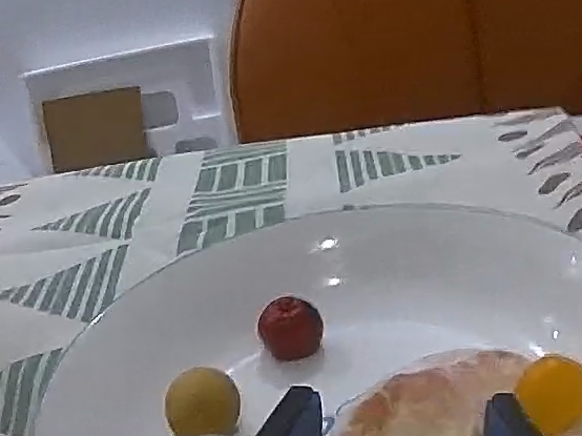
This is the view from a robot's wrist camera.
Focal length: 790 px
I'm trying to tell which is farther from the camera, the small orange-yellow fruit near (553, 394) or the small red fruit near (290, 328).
the small red fruit
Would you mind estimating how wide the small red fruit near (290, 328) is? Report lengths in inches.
1.0 in
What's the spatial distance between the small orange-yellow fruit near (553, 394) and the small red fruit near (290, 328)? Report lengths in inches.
4.1 in
